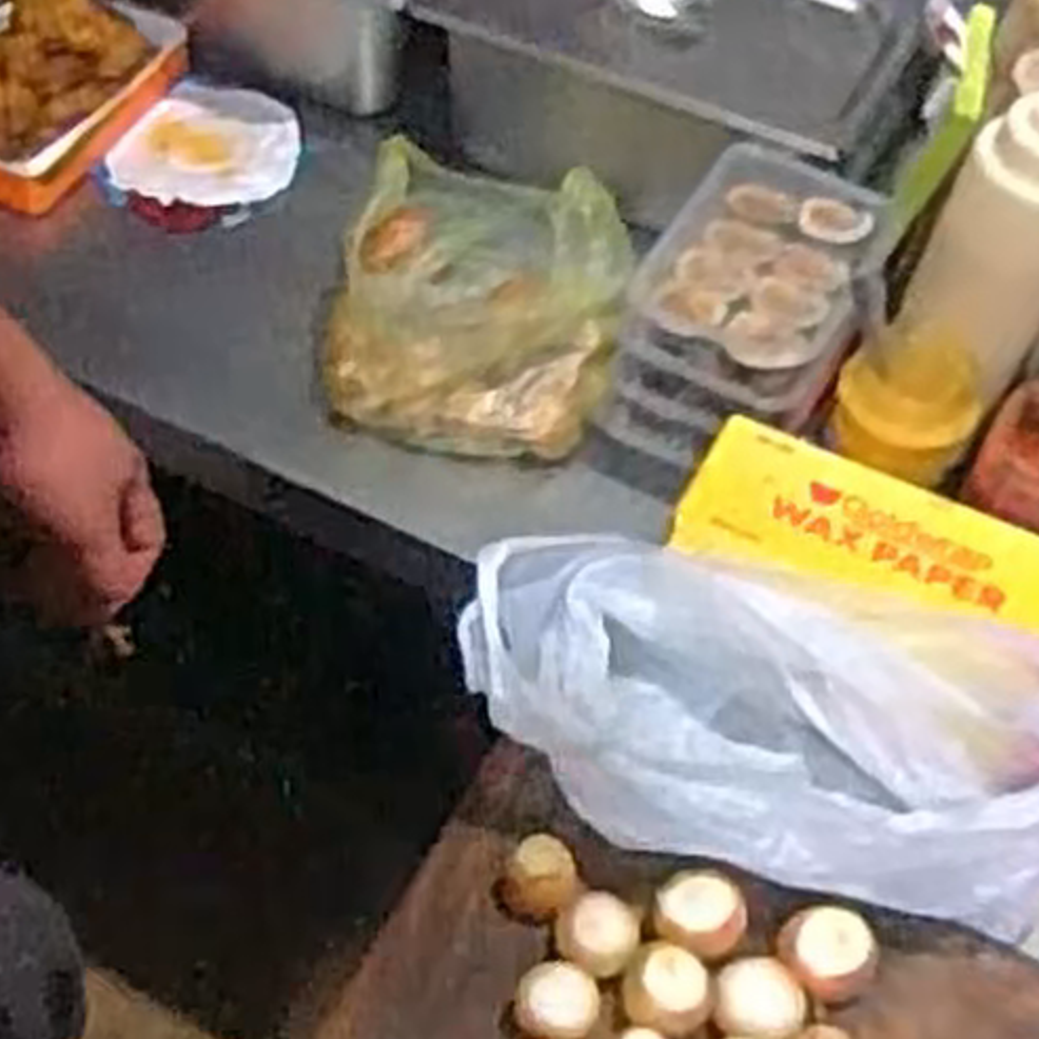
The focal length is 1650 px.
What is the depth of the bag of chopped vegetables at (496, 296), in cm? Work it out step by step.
Edges: (507, 181), (443, 454)
True span ≈ 18.4 cm
Span in pixels = √((507 − 443)² + (454 − 181)²) = 280 px
Depth = focal length × true span / span in pixels = 1650 × 18.4 / 280 = 108.4 cm
